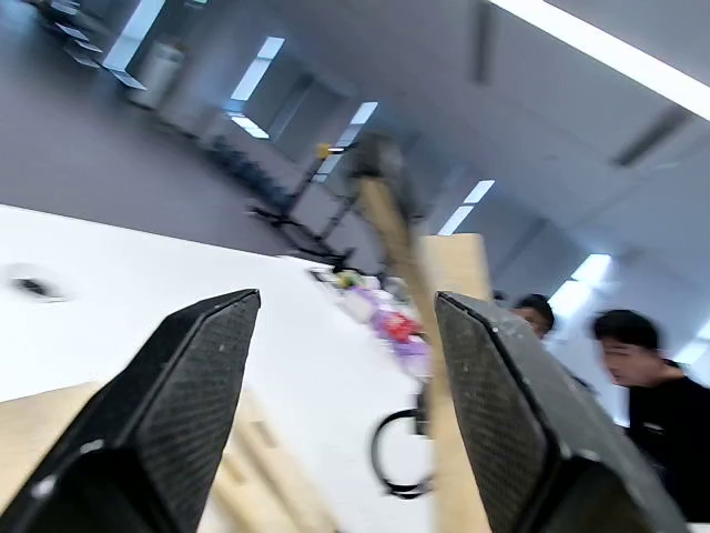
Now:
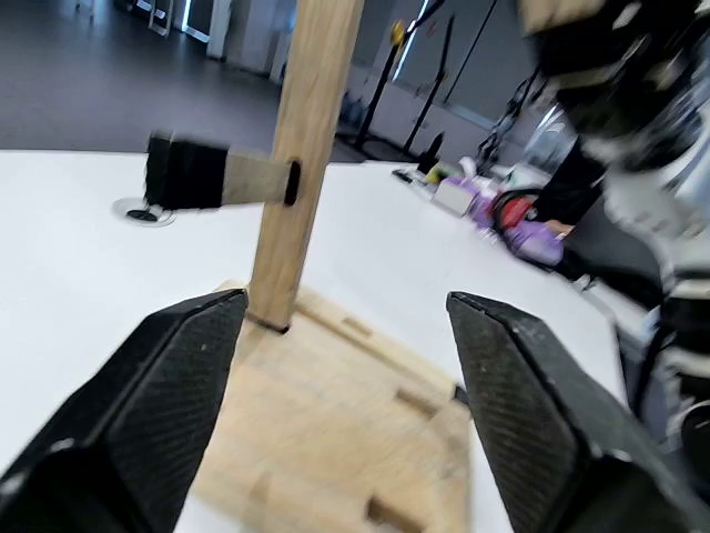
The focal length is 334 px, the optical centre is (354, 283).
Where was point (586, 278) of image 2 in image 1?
hidden
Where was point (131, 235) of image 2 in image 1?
[23, 310]
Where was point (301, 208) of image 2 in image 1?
hidden
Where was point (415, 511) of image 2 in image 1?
out of view
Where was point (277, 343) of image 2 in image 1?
hidden
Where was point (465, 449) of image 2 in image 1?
out of view
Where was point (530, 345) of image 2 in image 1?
on the gripper
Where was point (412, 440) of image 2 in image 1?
out of view
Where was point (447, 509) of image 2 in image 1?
out of view
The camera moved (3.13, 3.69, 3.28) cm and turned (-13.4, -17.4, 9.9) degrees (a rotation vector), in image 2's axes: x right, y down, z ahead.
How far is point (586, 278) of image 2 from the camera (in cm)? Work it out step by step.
Same point in image 1: hidden, so can't triangulate
Estimated depth ≈ 82.4 cm
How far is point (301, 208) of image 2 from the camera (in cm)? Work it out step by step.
Same point in image 1: hidden, so can't triangulate
Estimated depth ≈ 23.8 cm
